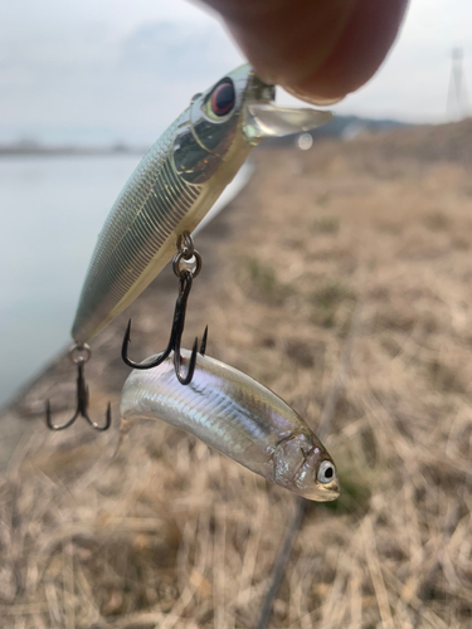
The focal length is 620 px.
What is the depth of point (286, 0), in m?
0.076
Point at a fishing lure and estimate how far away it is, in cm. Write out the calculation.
Location: (175, 199)
Edge pixels: (47, 420), (261, 81)
Size in pixels = √((261 − 47)² + (420 − 81)²) = 401 px
True size ≈ 6.0 cm
Distance from the camera = focal length × true size / size in pixels = 620 × 6.0 / 401 = 9.3 cm
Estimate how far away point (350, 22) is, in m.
0.084
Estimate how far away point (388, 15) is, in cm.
8.6
